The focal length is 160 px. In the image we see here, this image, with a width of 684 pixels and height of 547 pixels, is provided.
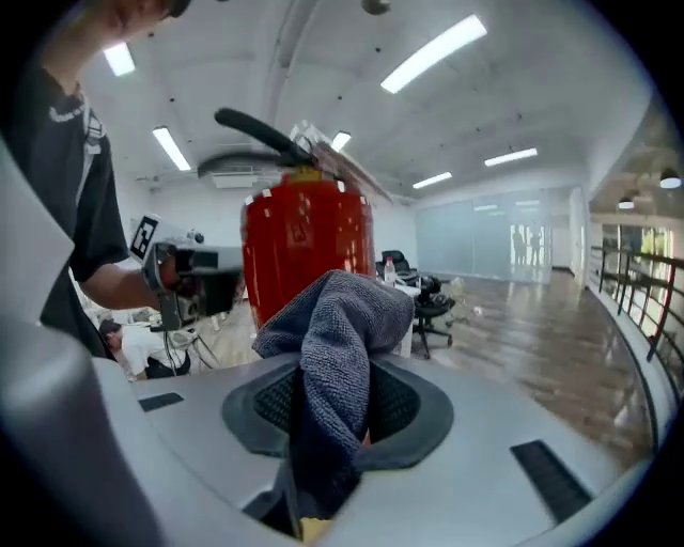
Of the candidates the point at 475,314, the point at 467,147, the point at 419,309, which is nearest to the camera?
the point at 419,309

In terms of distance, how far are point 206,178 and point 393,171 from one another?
5426mm

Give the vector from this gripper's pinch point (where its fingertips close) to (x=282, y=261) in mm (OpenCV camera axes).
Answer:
(-35, -60, 9)

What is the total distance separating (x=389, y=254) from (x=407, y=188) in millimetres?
4300

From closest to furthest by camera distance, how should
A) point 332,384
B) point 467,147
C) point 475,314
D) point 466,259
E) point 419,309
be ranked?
point 332,384, point 419,309, point 475,314, point 467,147, point 466,259

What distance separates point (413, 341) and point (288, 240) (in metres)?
1.908

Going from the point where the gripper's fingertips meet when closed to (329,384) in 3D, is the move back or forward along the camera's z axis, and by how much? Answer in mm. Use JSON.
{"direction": "back", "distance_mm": 37}

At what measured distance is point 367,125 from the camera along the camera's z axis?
2.671m

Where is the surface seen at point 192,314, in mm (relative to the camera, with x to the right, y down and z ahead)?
(-189, 57, 163)

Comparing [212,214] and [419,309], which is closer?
[419,309]

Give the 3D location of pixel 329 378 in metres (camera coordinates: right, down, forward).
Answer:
(-0.005, 0.053, 0.071)

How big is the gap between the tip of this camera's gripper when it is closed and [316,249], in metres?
0.069

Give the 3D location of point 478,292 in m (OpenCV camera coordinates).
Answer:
(2.948, 0.453, 2.780)

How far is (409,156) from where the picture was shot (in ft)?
12.489

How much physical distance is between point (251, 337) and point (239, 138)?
352.0cm

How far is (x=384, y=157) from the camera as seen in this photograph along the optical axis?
3.907 meters

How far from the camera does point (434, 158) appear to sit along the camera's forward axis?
3.774 metres

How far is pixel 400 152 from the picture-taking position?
3.629 meters

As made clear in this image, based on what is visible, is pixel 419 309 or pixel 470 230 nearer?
pixel 419 309

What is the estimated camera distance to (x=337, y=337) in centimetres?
8.0

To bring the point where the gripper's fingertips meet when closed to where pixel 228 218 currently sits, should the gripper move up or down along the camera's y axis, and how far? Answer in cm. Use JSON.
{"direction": "up", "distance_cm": 131.9}

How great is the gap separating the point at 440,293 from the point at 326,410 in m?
1.756

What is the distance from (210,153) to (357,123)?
3103 millimetres

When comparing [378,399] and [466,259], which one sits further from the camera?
[466,259]

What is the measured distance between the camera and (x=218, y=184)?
295.2cm

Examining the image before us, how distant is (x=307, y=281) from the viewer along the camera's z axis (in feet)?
0.378

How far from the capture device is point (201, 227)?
3.097 meters
